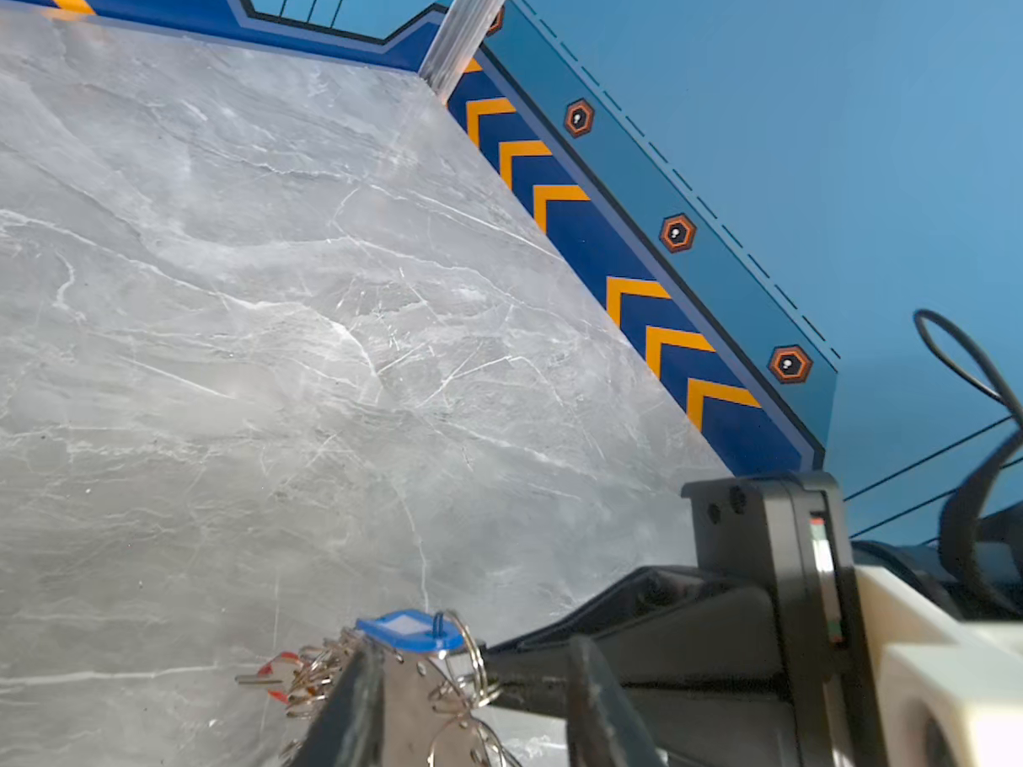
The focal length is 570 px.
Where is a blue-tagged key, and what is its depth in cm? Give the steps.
Position in the image: (415, 633)
Endpoints: (362, 632), (458, 632)
Apparent size = 458 - 362 = 96 px
True size ≈ 2.9 cm
Depth = focal length × true size / apparent size = 570 × 2.9 / 96 = 17.2 cm
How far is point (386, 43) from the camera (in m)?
0.777
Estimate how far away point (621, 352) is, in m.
0.677
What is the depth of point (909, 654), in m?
0.103
